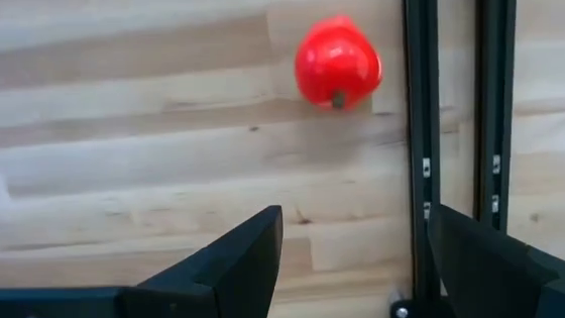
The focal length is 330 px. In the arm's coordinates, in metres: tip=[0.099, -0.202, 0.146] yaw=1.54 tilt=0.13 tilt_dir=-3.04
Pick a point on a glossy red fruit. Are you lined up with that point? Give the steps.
Glossy red fruit: at (337, 65)
Going straight down, the gripper lands at: (346, 141)
Gap right in the picture ≈ -0.007 m
Gap up in the picture ≈ 0.057 m
Picture right, in the arm's axes = (cos(yaw), sin(yaw)) = (cos(1.54), sin(1.54)) = (0.031, 1.000)
Picture up, in the arm's axes = (-sin(yaw), cos(yaw)) = (-1.000, 0.031)
Move = gap right × picture right + gap up × picture up = -0.007 × (0.031, 1.000) + 0.057 × (-1.000, 0.031) = (-0.057, -0.005) m
Goal = tip + move = (0.099, -0.202) + (-0.057, -0.005) = (0.042, -0.207) m
Distance to move = √((-0.057)² + (-0.005)²) = 0.057 m
Lined up (within 0.02 m)? 0.057 ≥ 0.02, so no
